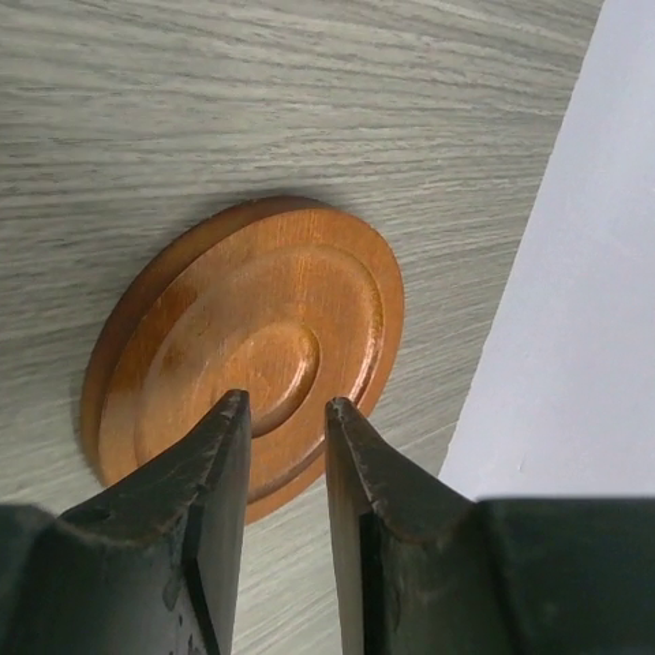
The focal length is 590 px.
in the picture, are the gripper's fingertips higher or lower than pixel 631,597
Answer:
Higher.
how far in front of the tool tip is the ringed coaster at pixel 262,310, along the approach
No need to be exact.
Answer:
3 centimetres.
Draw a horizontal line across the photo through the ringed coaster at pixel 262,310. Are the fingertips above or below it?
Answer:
Below.
